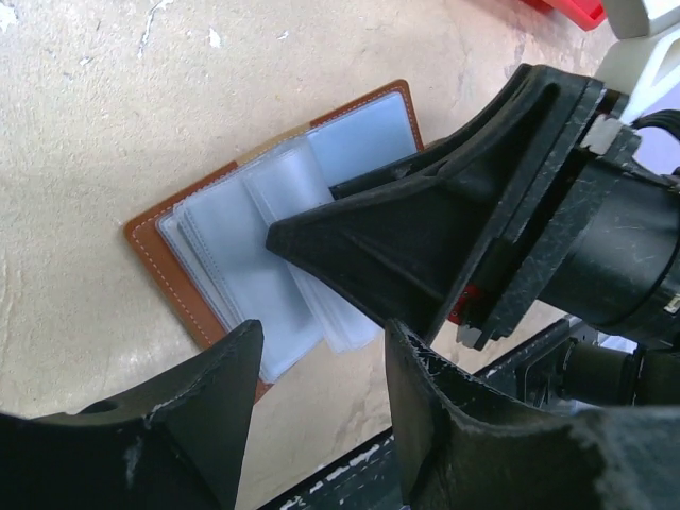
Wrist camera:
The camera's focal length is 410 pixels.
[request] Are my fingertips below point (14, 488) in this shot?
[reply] No.
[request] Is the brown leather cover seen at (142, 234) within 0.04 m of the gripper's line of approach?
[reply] no
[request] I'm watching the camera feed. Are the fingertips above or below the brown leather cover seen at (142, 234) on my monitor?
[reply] In the photo, the fingertips are below the brown leather cover seen at (142, 234).
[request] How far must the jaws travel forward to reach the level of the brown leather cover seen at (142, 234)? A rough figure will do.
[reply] 4 cm or so.
